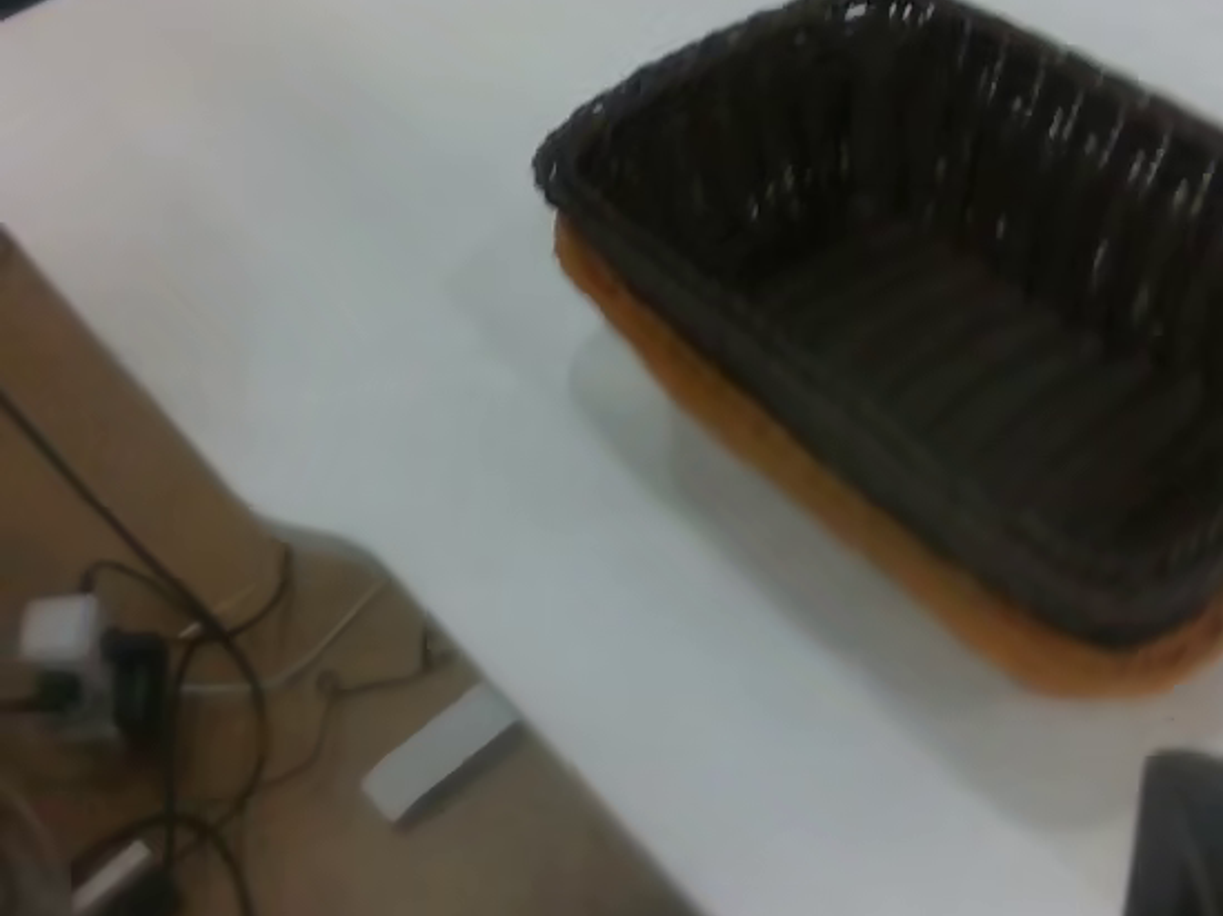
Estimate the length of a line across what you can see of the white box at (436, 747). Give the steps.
Actual size ≈ 7.0 cm
Opposite edges: (420, 727), (463, 781)
Size in the image = sqrt((463 - 420)^2 + (781 - 727)^2) = 69 px
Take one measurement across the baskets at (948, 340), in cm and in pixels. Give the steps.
Actual size ≈ 20.2 cm
Opposite edges: (810, 508), (1153, 94)
Size in the image = sqrt((1153 - 810)^2 + (508 - 94)^2) = 538 px
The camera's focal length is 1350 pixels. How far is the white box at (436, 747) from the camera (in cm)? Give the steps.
Depth = focal length * actual size / size in the image = 1350 * 7.0 / 69 = 137.0 cm
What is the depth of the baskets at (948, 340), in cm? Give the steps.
Depth = focal length * actual size / size in the image = 1350 * 20.2 / 538 = 50.7 cm
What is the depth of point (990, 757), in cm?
48.8
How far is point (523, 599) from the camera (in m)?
0.537
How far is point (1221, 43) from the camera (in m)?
0.701
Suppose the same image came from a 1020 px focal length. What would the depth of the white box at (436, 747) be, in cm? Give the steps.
Depth = focal length * actual size / size in the image = 1020 * 7.0 / 69 = 103.5 cm
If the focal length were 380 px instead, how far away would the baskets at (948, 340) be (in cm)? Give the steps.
Depth = focal length * actual size / size in the image = 380 * 20.2 / 538 = 14.3 cm
